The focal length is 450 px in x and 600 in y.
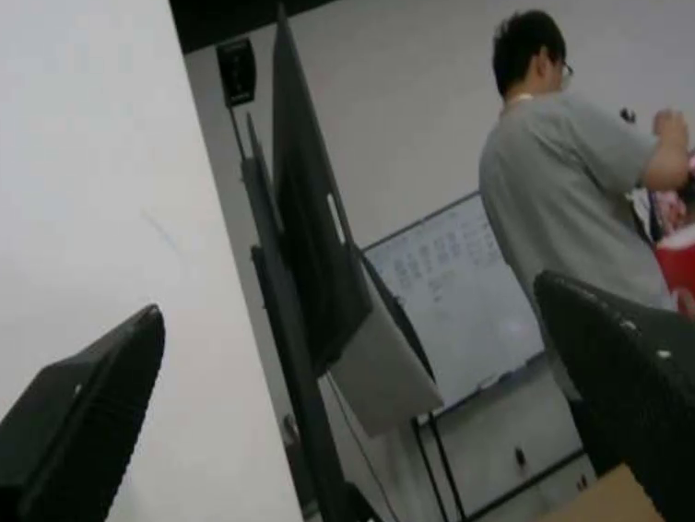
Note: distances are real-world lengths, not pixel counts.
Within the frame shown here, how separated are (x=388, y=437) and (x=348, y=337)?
211.5cm

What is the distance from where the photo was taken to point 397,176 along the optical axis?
3.190 meters

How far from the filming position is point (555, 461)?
120.07 inches

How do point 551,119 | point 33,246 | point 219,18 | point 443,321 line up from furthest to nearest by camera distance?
point 219,18 > point 443,321 > point 551,119 > point 33,246

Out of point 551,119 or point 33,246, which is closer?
point 33,246

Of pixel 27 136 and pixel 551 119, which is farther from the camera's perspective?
pixel 551 119

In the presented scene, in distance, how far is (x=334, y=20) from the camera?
3.436 m

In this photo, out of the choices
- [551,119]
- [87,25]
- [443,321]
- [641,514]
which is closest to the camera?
[641,514]

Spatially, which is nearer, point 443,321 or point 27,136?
point 27,136

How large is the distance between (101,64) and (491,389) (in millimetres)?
2758

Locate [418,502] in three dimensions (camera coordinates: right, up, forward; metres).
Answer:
(0.441, -1.149, 2.879)

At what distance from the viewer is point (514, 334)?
115.41 inches

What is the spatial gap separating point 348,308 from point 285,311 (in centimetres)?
19.0

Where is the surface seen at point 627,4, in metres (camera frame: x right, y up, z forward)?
(2.206, 1.528, 3.713)

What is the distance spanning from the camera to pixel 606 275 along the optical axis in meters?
1.187

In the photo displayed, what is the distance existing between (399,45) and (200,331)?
295.5cm

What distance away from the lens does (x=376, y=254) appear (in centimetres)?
289.2

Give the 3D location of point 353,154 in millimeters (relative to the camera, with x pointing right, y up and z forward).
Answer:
(35, 570, 3206)

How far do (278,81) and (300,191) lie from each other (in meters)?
0.197

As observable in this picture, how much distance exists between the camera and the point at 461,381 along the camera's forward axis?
2.823 meters

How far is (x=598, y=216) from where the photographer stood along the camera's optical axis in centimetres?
121.0

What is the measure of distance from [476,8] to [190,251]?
3297 mm

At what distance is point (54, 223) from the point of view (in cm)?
86.8
